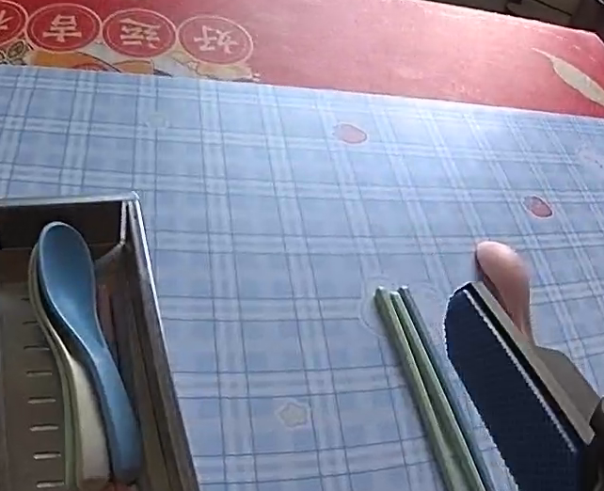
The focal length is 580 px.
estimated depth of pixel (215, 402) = 0.312 m
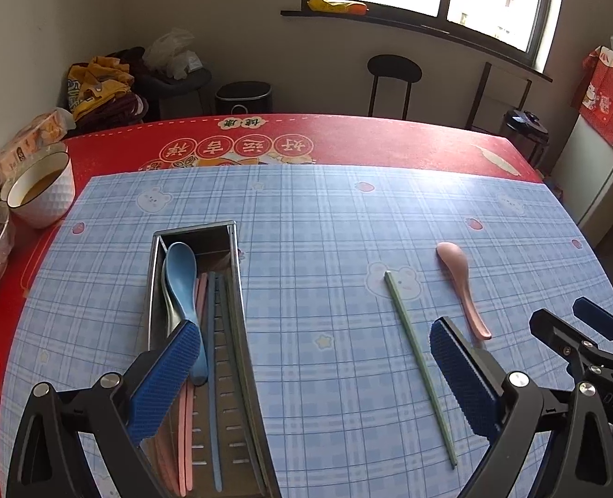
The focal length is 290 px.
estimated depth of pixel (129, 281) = 0.292 m
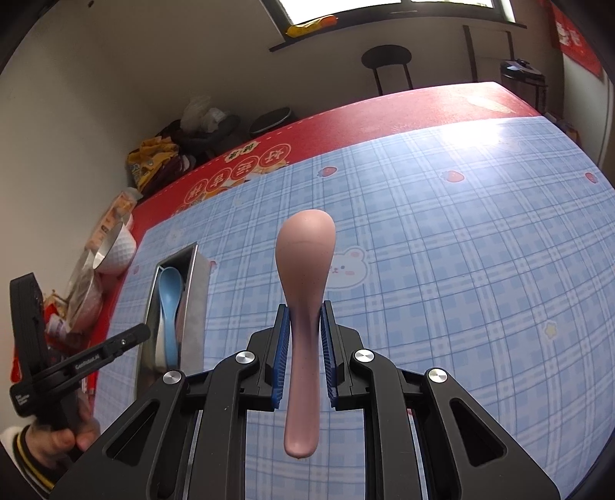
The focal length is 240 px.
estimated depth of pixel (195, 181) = 0.560 m
